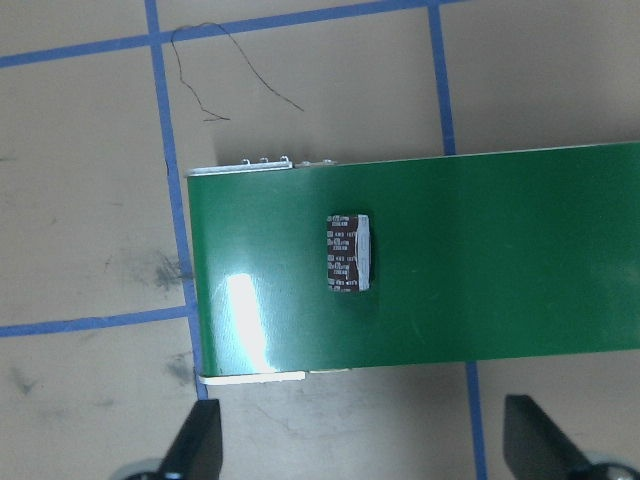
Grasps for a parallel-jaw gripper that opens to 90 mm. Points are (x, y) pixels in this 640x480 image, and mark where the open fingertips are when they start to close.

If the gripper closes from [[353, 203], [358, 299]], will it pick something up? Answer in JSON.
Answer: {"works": true}

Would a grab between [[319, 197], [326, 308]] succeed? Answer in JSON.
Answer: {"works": false, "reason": "slips"}

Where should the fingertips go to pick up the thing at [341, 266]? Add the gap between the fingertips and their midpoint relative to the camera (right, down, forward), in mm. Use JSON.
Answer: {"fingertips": [[342, 201], [358, 302]], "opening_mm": 76, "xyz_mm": [19, 9, 339]}

